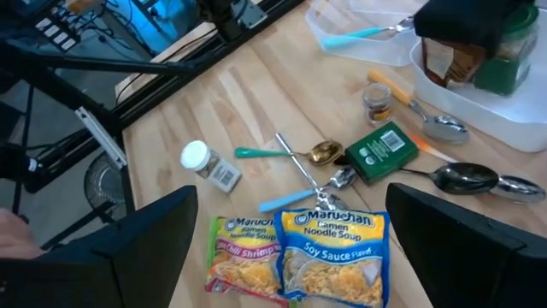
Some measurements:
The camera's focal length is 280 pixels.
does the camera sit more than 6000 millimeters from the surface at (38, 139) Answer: No.
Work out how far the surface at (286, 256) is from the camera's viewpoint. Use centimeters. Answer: 33.4 centimeters.
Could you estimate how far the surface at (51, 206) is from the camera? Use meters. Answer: 2.008 meters.
